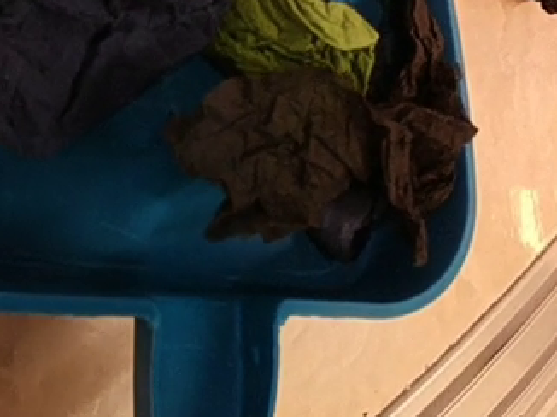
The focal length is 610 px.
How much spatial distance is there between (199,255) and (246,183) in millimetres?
22

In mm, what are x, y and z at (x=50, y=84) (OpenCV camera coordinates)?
(-28, -15, 69)

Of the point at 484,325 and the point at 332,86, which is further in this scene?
the point at 484,325

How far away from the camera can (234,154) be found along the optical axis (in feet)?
0.281

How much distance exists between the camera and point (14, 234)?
8.7 cm

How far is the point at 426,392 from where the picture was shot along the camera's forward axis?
0.181 m

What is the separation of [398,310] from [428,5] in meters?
0.060

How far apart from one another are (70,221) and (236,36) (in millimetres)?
40

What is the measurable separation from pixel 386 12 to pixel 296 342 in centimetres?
8.0

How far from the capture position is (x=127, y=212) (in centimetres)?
9.7

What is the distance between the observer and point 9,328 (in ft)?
0.348

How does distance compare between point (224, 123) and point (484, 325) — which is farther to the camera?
point (484, 325)

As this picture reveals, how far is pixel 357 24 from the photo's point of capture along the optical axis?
9.3 cm

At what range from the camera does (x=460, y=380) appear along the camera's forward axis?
191 mm

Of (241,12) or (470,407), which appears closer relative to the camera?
(241,12)

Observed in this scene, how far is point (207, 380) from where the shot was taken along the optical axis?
0.279 ft

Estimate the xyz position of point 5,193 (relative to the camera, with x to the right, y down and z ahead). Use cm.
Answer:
(-4.2, -0.2, 8.7)
